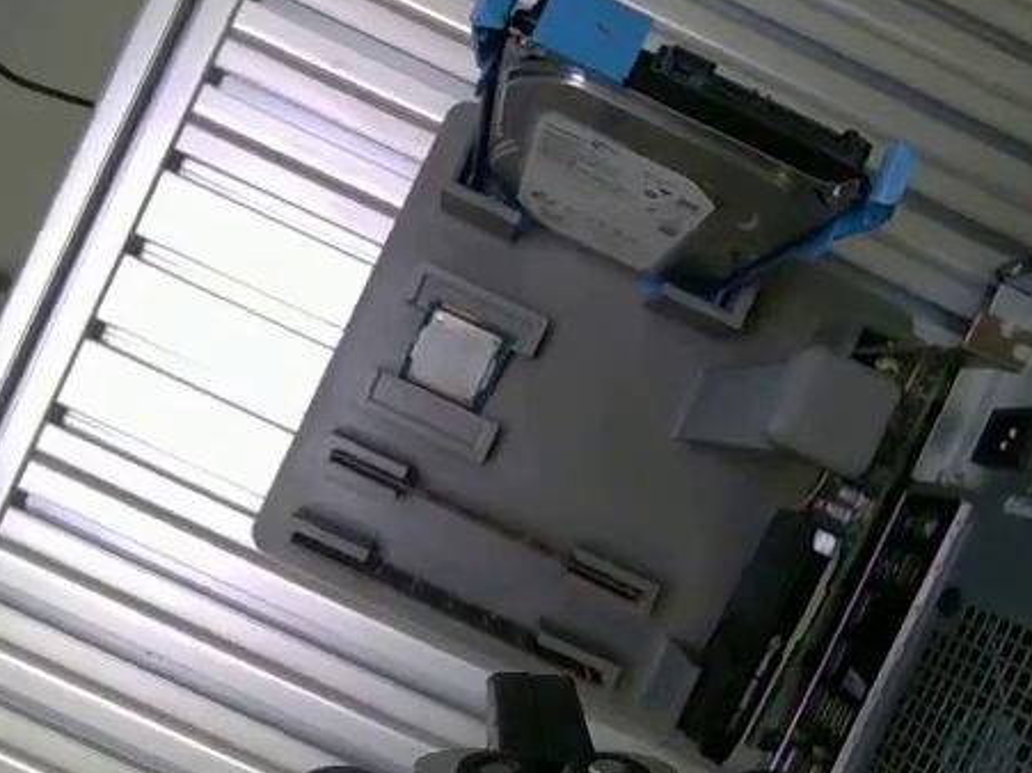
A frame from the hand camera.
A list of the two items meant to run from left to right was accidentally written right to left. Which item heads that mistaken list, the hard drive or the chip at (456, 351)? Answer: The hard drive
Compared with the chip at (456, 351), does the hard drive have more room between it and the photo's top edge? Answer: No
A tight bounding box around the chip at (456, 351) must grow to also include the hard drive. Which side edge has to be pushed outward, the left or right one? Answer: Right
